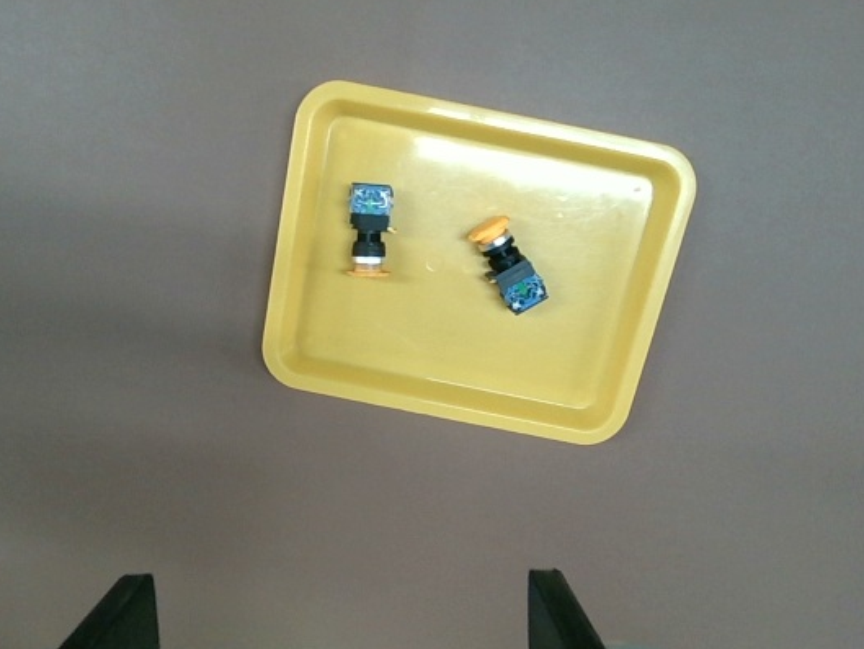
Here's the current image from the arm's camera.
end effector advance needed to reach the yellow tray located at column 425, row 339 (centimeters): 42
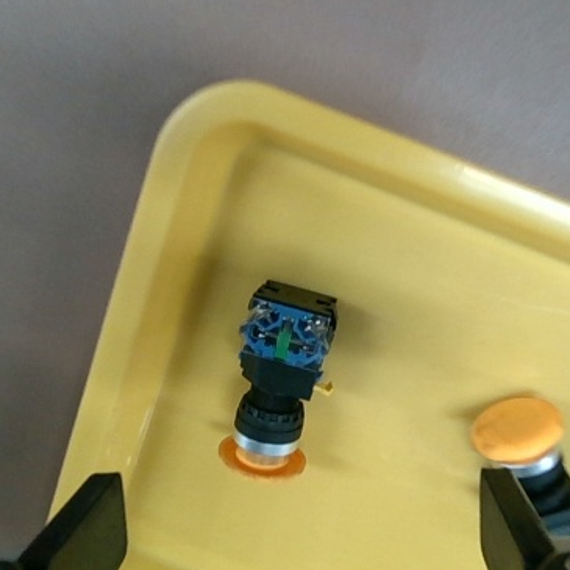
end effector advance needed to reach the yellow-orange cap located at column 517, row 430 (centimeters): 8
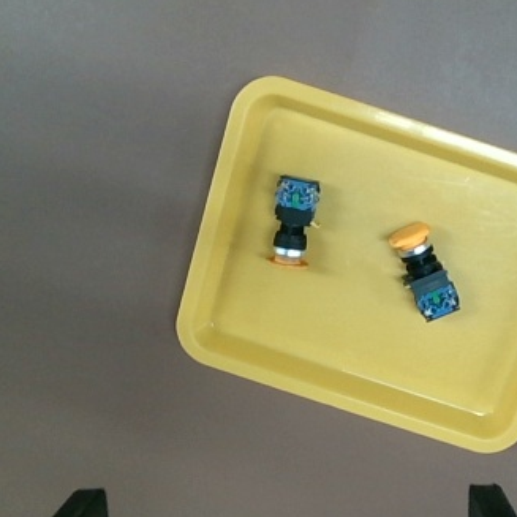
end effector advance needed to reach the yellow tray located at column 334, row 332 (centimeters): 41
